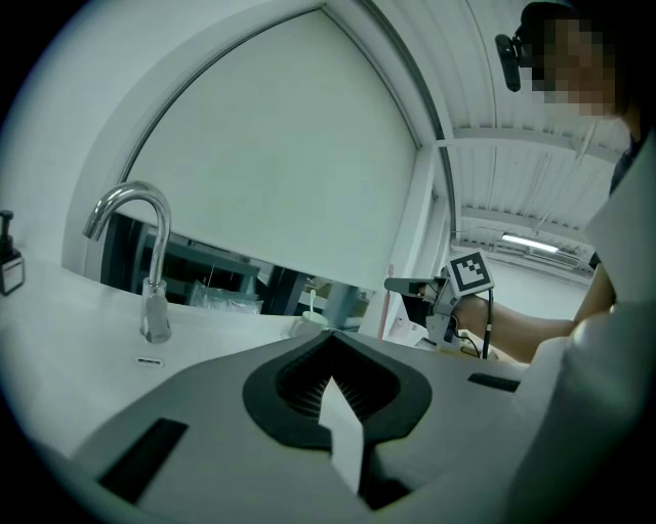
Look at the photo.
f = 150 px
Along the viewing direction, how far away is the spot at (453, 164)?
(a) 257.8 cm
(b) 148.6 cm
b
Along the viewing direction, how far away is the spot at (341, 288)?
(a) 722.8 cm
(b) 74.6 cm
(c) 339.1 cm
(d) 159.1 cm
d
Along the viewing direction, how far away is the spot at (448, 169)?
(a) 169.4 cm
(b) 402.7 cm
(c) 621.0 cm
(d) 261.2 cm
a
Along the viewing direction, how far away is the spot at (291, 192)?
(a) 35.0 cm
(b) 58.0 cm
b
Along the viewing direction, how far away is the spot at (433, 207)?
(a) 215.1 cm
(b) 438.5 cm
a
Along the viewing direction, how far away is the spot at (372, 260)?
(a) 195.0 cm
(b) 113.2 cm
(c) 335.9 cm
b
